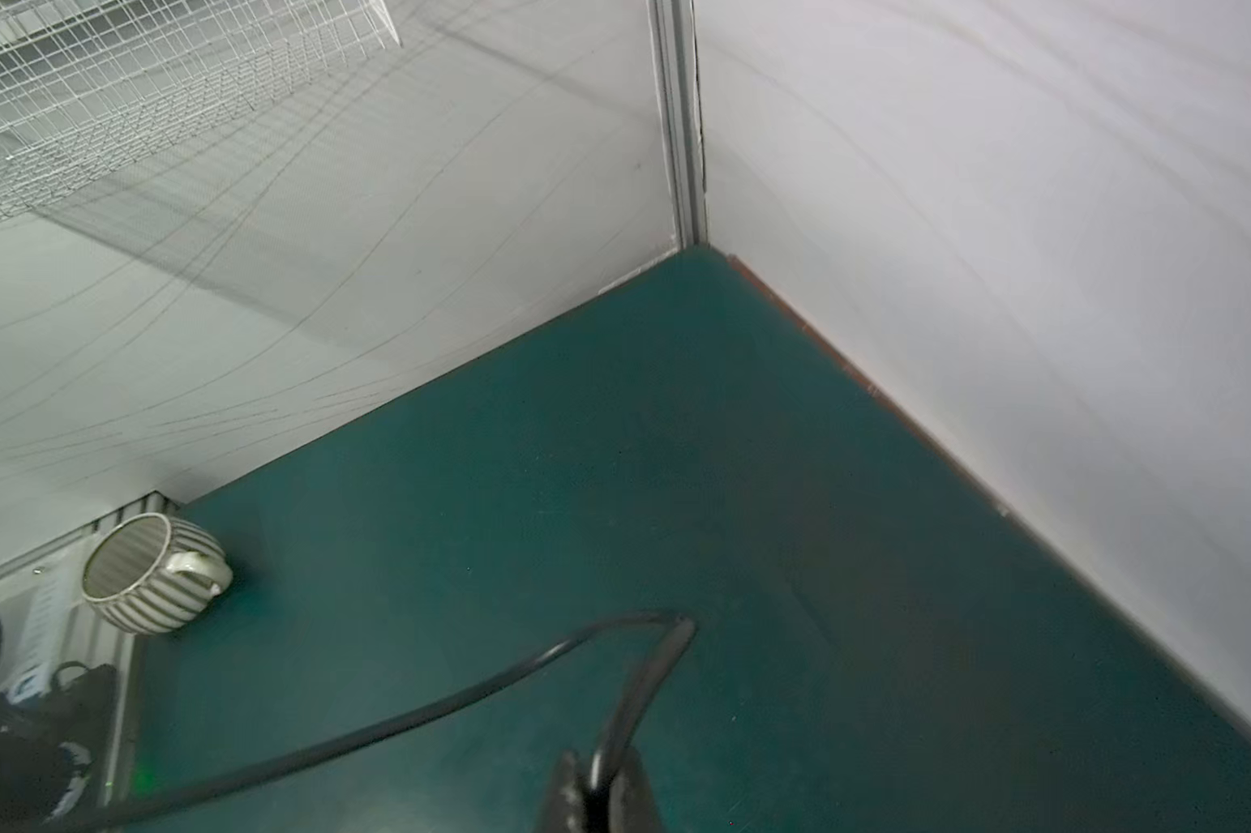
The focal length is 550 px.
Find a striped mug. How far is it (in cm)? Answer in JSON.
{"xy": [156, 572], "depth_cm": 49.3}
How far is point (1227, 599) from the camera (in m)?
0.321
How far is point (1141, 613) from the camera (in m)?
0.373
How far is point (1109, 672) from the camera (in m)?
0.361
